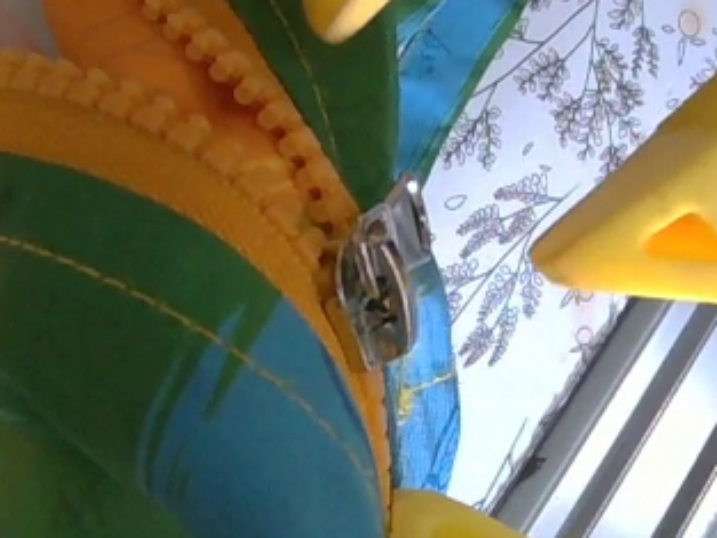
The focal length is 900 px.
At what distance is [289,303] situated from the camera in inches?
2.67

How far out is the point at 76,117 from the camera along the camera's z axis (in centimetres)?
7.5

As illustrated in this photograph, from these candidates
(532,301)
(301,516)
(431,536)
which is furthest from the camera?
(532,301)

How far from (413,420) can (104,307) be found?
0.042 meters

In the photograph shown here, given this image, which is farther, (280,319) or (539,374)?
(539,374)

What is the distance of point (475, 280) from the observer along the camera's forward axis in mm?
249

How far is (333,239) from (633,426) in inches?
8.48

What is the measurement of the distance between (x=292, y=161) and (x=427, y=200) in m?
0.163

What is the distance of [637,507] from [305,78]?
0.718ft

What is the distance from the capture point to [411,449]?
0.318 ft

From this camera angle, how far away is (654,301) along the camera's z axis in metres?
0.275

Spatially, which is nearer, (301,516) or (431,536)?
(301,516)

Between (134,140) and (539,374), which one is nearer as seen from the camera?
(134,140)

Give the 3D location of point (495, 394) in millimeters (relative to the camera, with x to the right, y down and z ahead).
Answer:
(38, 35, 251)

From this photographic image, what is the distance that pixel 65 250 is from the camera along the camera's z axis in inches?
2.70

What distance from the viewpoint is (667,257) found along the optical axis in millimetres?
77

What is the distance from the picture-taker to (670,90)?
279mm

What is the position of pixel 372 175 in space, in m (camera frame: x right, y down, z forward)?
(0.001, -0.010, 0.091)

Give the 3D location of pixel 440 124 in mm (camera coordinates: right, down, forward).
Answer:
(23, -40, 244)

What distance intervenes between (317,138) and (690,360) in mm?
224

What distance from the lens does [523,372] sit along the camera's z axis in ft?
0.837

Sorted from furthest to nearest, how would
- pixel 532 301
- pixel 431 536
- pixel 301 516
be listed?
pixel 532 301, pixel 431 536, pixel 301 516
